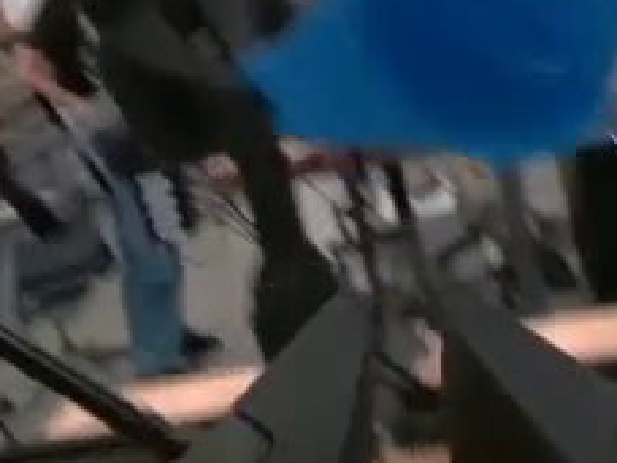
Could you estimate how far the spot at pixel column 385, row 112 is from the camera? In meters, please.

0.217 meters.

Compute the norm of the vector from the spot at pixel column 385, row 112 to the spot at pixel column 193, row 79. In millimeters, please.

126 millimeters.

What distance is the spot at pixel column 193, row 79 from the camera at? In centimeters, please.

32.3 centimeters.

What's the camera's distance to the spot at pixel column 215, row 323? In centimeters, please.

301.8 centimeters.

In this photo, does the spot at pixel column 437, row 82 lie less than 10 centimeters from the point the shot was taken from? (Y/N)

N.

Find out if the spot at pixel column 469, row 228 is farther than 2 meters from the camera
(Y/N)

Y.

